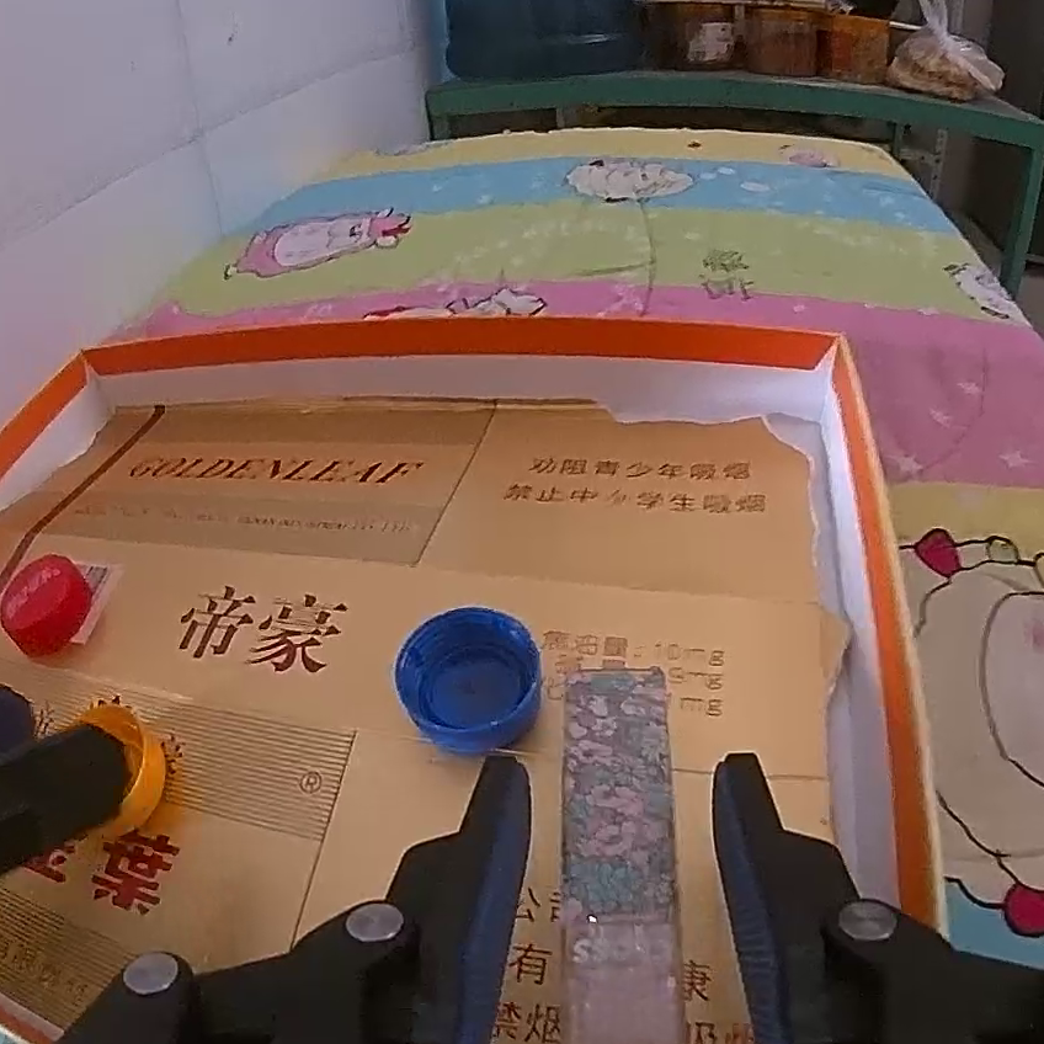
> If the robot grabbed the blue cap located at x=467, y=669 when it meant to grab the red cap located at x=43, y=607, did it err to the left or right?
Right
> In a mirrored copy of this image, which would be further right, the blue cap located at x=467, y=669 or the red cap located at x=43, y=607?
The red cap
